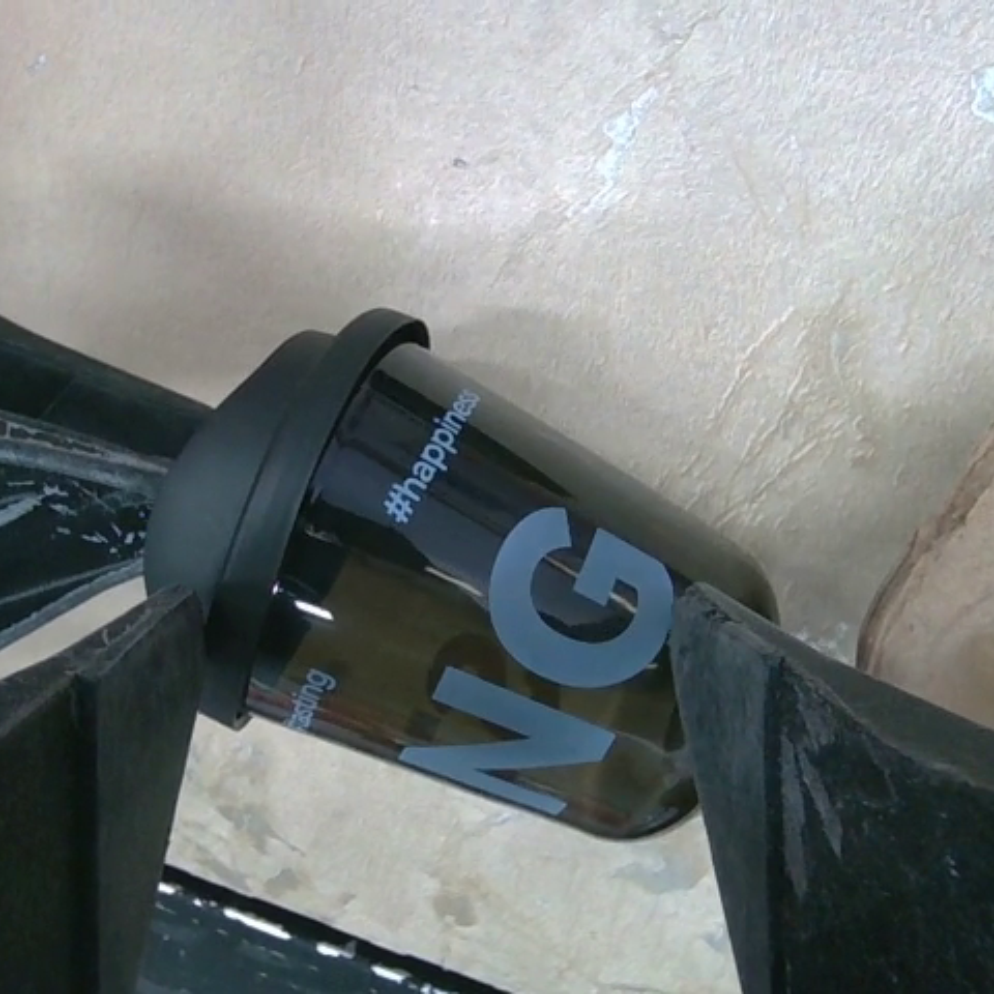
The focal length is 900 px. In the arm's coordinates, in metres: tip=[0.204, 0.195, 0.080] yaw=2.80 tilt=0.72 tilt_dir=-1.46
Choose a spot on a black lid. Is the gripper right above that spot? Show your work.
Black lid: pixel (232, 495)
Going straight down, the gripper lands at: (437, 603)
Error right in the picture ≈ -0.029 m
Error up in the picture ≈ 0.019 m
Picture right, in the arm's axes = (cos(yaw), sin(yaw)) = (cos(2.80), sin(2.80)) = (-0.942, 0.335)
Picture up, in the arm's axes = (-sin(yaw), cos(yaw)) = (-0.335, -0.942)
Move = error right × picture right + error up × picture up = -0.029 × (-0.942, 0.335) + 0.019 × (-0.335, -0.942) = (0.021, -0.028) m
Goal = tip + move = (0.204, 0.195) + (0.021, -0.028) = (0.225, 0.167) m
Length of the move = √(0.021² + (-0.028)²) = 0.035 m
Lined up (within 0.02 m)? 0.035 ≥ 0.02, so no
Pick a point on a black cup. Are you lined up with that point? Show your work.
Black cup: pixel (433, 568)
Going straight down, the gripper lands at: (437, 603)
Error right in the picture ≈ 0.000 m
Error up in the picture ≈ 0.008 m
Picture right, in the arm's axes = (cos(yaw), sin(yaw)) = (cos(2.80), sin(2.80)) = (-0.942, 0.335)
Picture up, in the arm's axes = (-sin(yaw), cos(yaw)) = (-0.335, -0.942)
Move = error right × picture right + error up × picture up = 0.000 × (-0.942, 0.335) + 0.008 × (-0.335, -0.942) = (-0.003, -0.008) m
Goal = tip + move = (0.204, 0.195) + (-0.003, -0.008) = (0.201, 0.187) m
Length of the move = √((-0.003)² + (-0.008)²) = 0.009 m
Lined up (within 0.02 m)? 0.009 < 0.02, so yes
